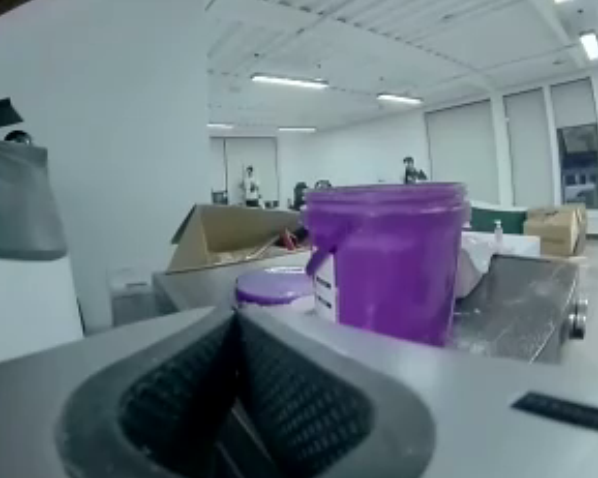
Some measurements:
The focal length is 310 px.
**Question:** Find the distance between the purple bucket at <387, 261> and the camera. Tell me briefly.
**Answer:** Somewhere near 264mm.

**Question:** Camera-to-spot at <468, 98> range? Answer in a sentence.
**Answer:** It's about 4948mm away.

**Question:** Quick one: depth of the spot at <61, 247>? Tell me briefly.
**Answer:** Maybe 249mm.

**Question:** When you look at this photo, can you tell me which of the two, the spot at <412, 222> or the spot at <288, 150>, is positioned farther away from the camera that took it? Answer in a sentence.
**Answer:** I'd go with the spot at <288, 150>.

